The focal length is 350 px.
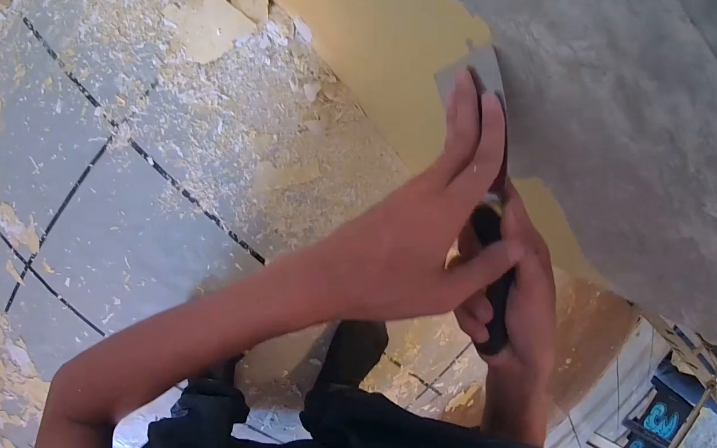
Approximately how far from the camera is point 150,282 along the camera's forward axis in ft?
1.442

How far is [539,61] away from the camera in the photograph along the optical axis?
163 millimetres

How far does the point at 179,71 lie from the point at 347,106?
23.2cm

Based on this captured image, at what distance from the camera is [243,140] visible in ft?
1.435

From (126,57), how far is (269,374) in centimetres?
53.7

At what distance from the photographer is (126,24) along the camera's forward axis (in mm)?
339

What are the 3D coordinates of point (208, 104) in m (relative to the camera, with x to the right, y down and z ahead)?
(-0.192, -0.154, 0.408)

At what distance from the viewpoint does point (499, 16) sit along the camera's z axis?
0.158m

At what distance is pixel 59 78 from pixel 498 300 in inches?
22.27

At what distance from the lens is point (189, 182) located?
428 mm

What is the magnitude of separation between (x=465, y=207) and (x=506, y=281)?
0.072m

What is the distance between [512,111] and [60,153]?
53.6 cm

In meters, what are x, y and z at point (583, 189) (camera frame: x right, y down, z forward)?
(0.162, -0.022, 0.214)

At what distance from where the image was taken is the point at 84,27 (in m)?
0.312

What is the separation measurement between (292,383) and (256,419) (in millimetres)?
113

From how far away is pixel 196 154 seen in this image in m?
0.419

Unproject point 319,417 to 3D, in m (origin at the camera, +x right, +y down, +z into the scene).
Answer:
(-0.056, 0.317, 0.512)

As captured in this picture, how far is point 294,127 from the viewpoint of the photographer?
17.94 inches
